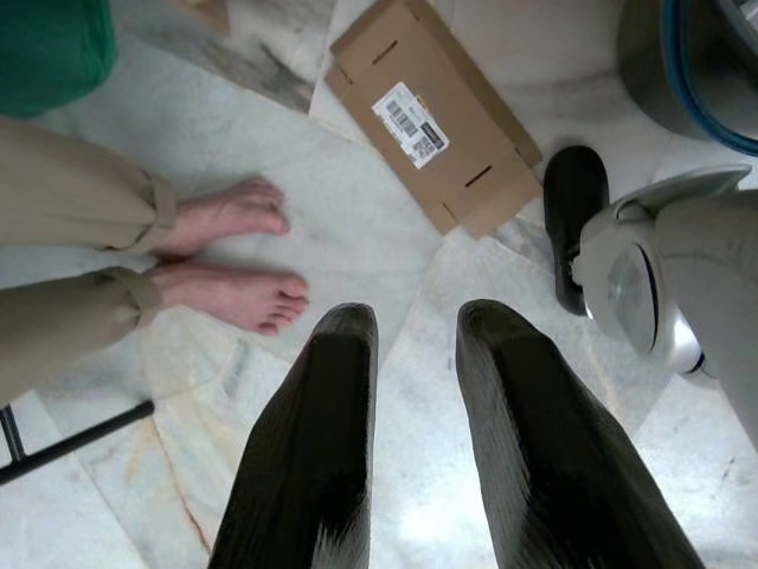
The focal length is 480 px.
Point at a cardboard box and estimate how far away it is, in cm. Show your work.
Location: (432, 113)
Edges: (383, 157), (485, 78)
Apparent size = sqrt((485 - 383)^2 + (157 - 78)^2) = 129 px
Actual size ≈ 15.2 cm
Depth = focal length * actual size / apparent size = 480 * 15.2 / 129 = 56.6 cm
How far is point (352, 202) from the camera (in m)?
0.64
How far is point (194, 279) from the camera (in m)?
0.64
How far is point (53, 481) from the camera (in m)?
0.85
